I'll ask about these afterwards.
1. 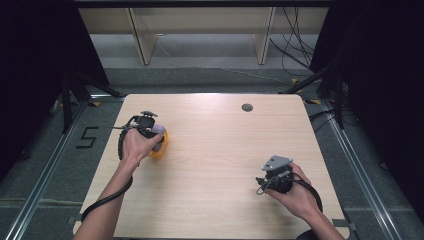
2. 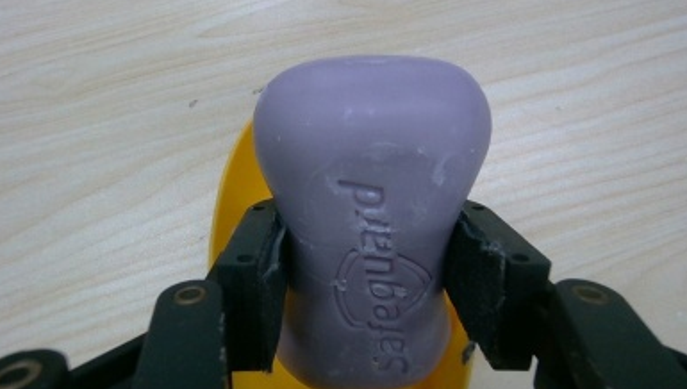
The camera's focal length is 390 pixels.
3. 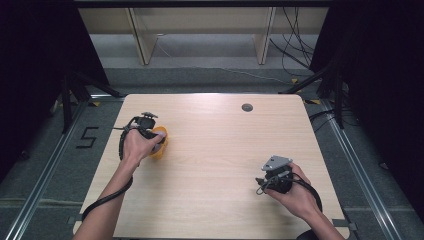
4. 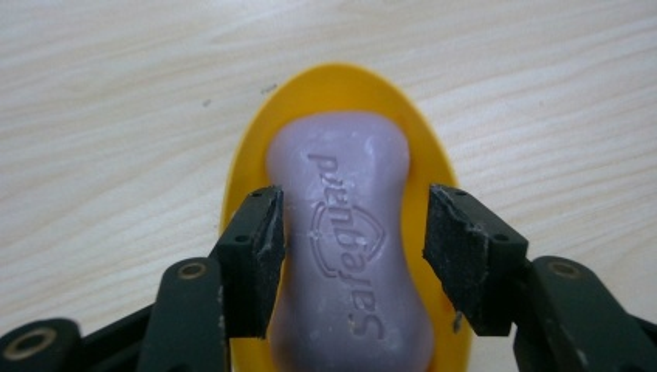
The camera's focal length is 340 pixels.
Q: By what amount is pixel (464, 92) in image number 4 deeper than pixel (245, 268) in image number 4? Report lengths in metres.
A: 0.102m
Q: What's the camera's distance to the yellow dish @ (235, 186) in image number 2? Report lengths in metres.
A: 0.102m
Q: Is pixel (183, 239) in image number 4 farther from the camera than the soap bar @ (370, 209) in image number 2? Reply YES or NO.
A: YES
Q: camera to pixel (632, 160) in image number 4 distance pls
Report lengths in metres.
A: 0.163m
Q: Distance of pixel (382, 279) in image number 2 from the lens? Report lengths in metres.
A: 0.081m
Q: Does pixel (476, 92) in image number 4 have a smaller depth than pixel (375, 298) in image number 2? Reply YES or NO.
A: NO
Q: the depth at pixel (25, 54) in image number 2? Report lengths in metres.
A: 0.184m
